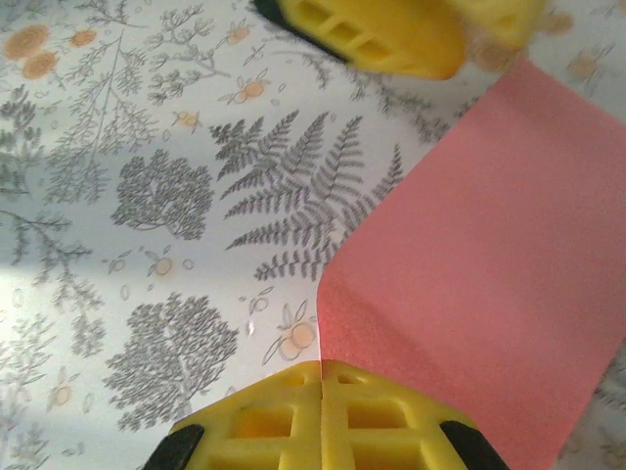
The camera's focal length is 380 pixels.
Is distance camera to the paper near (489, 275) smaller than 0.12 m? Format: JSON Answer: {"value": false}
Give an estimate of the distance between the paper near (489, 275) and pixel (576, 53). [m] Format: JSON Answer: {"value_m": 0.15}
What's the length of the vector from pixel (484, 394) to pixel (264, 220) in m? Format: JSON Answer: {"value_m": 0.12}
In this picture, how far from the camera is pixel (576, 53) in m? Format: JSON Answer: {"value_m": 0.21}
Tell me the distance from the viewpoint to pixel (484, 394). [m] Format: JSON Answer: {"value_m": 0.14}
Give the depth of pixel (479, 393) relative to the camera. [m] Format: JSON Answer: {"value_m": 0.14}
